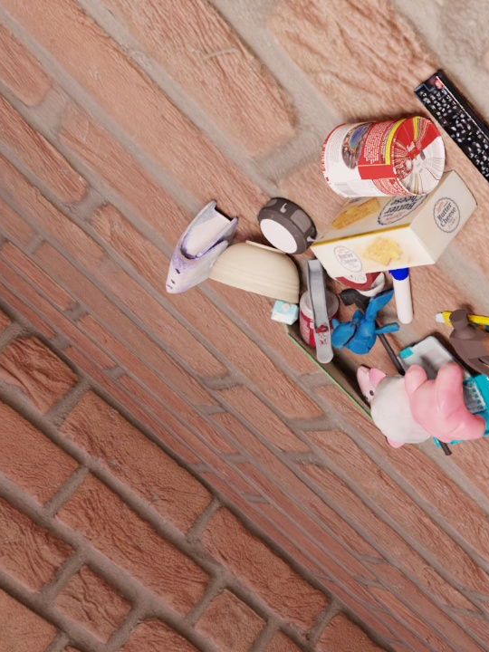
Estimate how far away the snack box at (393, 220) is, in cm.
103.2
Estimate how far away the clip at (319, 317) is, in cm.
128.1
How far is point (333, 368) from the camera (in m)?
1.486
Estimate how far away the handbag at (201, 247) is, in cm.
139.8
